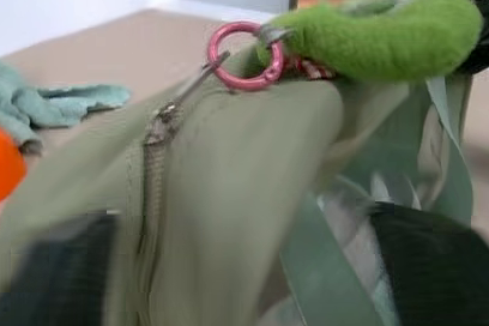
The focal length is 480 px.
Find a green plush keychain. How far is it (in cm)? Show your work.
Location: (435, 41)
Endpoints: (288, 51), (480, 27)
Apparent span = sqrt((480 - 288)^2 + (51 - 27)^2) = 193 px
Actual span ≈ 4.7 cm
Depth = focal length * actual span / apparent span = 480 * 4.7 / 193 = 11.7 cm
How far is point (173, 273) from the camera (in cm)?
11.5
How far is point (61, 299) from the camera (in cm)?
6.9
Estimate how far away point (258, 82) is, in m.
0.12
